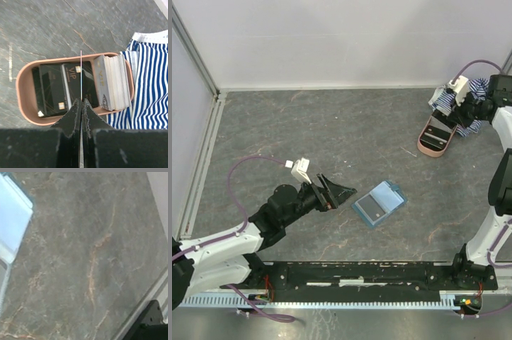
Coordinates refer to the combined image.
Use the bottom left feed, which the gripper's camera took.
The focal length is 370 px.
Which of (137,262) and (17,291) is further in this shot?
(137,262)

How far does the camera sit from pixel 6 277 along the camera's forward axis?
1.042 feet

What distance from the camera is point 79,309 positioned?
0.42 meters

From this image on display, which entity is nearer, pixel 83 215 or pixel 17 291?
pixel 17 291

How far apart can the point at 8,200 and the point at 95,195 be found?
7.99 inches

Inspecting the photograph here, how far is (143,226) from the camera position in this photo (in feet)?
2.12

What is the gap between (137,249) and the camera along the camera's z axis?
59.9 centimetres

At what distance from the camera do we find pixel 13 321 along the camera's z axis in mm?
330

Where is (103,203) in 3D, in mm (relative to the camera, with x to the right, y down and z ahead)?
(28, -76, 528)

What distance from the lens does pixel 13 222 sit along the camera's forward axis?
0.33m

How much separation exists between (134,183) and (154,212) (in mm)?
84

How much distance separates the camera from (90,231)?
48.0 centimetres

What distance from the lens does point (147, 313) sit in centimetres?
56.3

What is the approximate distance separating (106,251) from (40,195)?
0.486 ft

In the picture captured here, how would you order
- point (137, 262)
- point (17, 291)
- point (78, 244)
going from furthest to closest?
point (137, 262) > point (78, 244) > point (17, 291)

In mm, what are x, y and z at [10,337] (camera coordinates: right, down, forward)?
(-65, 71, 324)

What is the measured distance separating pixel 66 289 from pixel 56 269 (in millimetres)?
26

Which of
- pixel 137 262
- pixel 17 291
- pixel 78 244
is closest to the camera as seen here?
pixel 17 291

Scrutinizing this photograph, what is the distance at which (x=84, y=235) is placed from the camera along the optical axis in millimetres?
466

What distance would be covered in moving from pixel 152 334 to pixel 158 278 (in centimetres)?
17.4

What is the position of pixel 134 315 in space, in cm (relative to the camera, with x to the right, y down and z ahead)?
(7.5, 8.7, 55.0)

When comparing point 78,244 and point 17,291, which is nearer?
point 17,291

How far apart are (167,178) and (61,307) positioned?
1.453 feet
